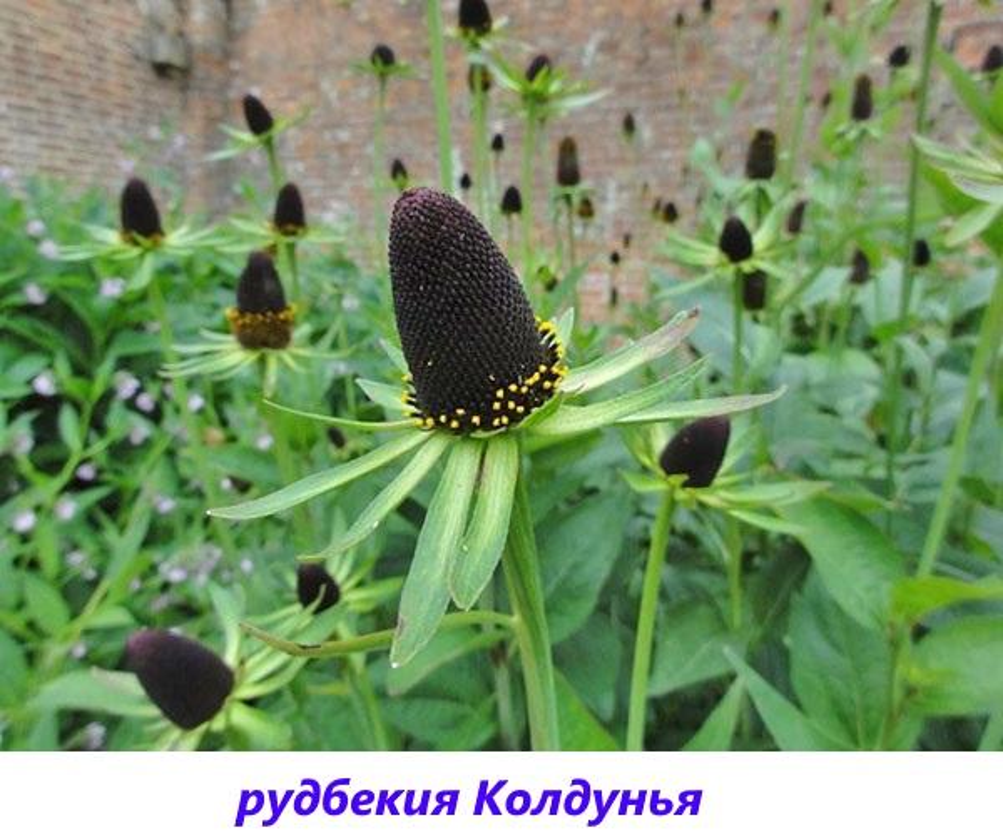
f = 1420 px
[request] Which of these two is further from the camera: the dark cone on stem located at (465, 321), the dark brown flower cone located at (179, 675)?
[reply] the dark brown flower cone
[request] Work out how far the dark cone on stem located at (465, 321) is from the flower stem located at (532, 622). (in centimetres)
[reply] roughly 6.0 cm
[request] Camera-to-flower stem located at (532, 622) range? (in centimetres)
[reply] roughly 27.9 cm
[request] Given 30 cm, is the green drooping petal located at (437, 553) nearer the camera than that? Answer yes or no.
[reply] yes
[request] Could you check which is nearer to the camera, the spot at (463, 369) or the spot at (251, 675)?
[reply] the spot at (463, 369)
